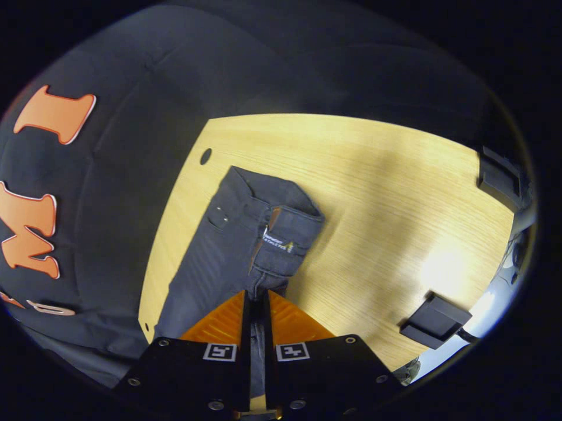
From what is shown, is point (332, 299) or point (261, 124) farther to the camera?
point (261, 124)

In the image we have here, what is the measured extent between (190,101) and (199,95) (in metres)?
0.039

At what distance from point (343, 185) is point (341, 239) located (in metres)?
0.072

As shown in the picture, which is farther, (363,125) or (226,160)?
(226,160)

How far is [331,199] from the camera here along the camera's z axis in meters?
0.219

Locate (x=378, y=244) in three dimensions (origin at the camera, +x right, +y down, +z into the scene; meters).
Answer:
(0.102, 0.038, 0.173)

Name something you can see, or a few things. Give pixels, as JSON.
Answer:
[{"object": "black block", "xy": [435, 322]}, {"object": "waist", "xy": [281, 217]}]

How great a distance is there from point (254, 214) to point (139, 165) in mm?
419

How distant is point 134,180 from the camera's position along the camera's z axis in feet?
1.359

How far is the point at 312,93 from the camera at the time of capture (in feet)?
1.767

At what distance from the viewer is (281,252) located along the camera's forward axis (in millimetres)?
190

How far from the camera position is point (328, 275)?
19.4 cm

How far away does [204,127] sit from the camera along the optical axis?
1.716 feet

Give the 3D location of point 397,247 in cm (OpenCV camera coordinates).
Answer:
(11.9, 4.0, 16.0)

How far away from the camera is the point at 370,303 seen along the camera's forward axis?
156mm

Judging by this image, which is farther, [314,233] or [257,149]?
[257,149]

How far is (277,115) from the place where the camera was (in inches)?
12.77

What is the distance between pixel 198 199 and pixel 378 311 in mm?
428
